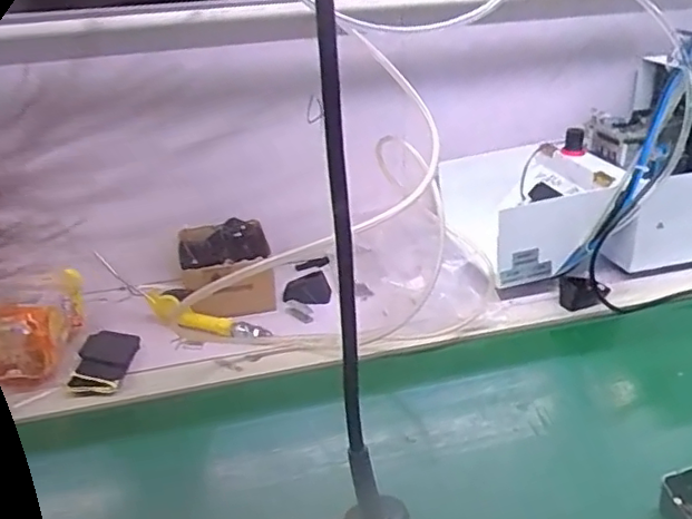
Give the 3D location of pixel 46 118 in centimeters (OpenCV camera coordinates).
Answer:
(-43.2, -20.3, 94.4)

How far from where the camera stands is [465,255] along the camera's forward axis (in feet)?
3.19

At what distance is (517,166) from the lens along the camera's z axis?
105.9 cm

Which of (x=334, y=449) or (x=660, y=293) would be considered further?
(x=660, y=293)

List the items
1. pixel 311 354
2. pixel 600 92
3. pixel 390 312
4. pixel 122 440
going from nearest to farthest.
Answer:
pixel 122 440
pixel 311 354
pixel 390 312
pixel 600 92

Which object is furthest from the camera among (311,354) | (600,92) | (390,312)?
(600,92)

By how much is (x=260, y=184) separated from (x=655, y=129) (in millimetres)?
567

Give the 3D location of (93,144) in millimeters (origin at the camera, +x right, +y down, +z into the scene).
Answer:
(-377, -172, 976)

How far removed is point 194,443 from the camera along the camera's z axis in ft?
2.39

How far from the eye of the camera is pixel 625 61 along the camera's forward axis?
1.04 metres

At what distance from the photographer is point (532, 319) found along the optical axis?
887 millimetres

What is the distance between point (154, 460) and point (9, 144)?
1.775ft

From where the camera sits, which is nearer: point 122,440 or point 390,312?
point 122,440

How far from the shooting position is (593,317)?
0.89 m

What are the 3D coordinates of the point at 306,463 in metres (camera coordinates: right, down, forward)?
(-0.045, 0.239, 0.763)

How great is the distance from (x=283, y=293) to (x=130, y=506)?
342 millimetres

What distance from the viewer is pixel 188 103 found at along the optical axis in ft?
3.10

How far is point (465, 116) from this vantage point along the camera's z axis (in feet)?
3.71

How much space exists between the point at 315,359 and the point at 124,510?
10.85 inches

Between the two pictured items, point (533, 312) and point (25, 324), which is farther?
point (533, 312)

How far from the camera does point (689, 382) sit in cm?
77.3

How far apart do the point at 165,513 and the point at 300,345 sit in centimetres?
24.7

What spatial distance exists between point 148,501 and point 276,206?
49.7cm
